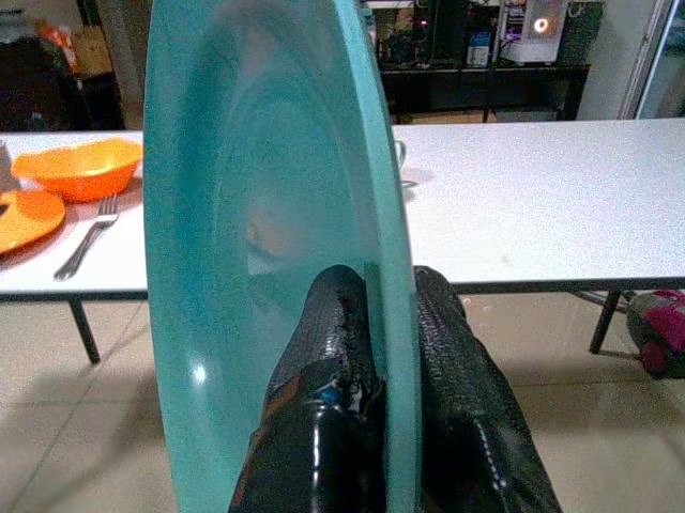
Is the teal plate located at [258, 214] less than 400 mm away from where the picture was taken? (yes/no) yes
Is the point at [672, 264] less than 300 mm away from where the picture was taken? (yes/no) no
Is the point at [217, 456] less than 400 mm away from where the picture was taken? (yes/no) yes
